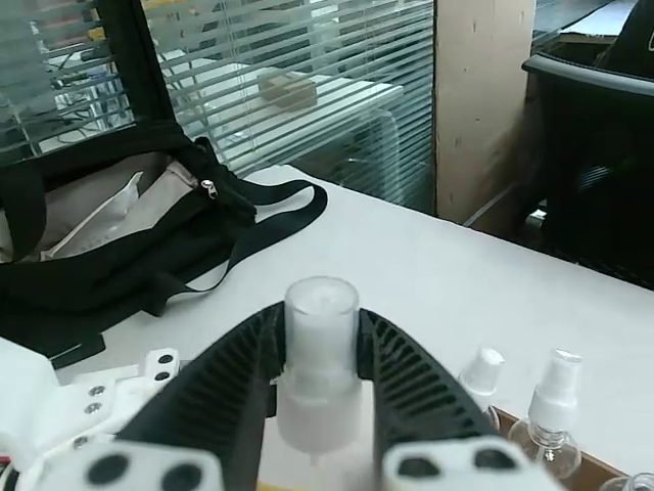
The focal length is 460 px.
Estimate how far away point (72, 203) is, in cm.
51.8
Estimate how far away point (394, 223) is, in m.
0.659
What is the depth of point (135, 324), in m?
0.547
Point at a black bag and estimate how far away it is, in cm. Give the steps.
Pixel: (57, 302)
Edges: (89, 139), (179, 292)
Span in the image = sqrt((179 - 89)^2 + (292 - 139)^2) = 178 px
True span ≈ 19.5 cm
Depth = focal length * true span / span in the image = 460 * 19.5 / 178 = 50.4 cm
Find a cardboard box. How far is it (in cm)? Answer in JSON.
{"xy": [594, 473], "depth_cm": 31.2}
